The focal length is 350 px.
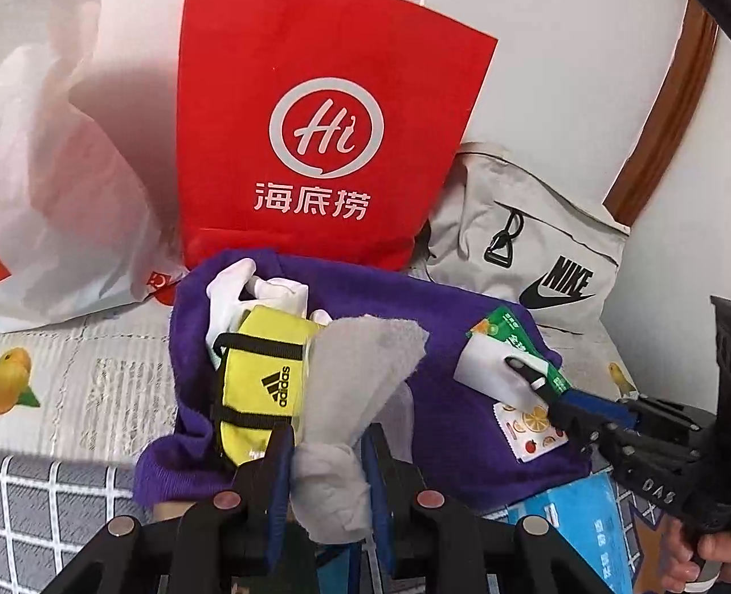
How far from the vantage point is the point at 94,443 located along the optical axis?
6.77 inches

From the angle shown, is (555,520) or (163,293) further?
(163,293)

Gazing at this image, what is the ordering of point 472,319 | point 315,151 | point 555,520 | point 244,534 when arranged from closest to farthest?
point 244,534
point 555,520
point 315,151
point 472,319

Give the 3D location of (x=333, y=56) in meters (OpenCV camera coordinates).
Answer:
(-0.017, -0.169, 0.201)

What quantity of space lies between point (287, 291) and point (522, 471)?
0.24 m

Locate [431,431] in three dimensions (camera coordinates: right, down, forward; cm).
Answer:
(5.5, 10.6, 26.2)

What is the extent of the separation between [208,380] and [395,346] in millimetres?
138

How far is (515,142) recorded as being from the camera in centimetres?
43.6

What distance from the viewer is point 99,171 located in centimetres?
18.2

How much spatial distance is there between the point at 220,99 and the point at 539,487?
370mm

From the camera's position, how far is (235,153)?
0.24 m

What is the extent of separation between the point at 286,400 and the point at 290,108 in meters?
0.20

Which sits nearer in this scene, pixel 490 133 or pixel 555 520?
pixel 555 520

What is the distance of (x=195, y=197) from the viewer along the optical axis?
0.26m

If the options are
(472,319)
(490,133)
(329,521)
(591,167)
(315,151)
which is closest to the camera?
(329,521)

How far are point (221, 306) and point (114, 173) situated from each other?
13.6 centimetres

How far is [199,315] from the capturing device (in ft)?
0.77

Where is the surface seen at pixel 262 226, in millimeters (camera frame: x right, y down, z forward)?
(-88, -63, 293)

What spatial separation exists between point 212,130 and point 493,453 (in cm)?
34.2

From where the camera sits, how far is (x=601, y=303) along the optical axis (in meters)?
0.43

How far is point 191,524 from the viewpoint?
0.191 ft

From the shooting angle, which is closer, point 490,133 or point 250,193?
point 250,193

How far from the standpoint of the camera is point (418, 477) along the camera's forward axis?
0.09 meters
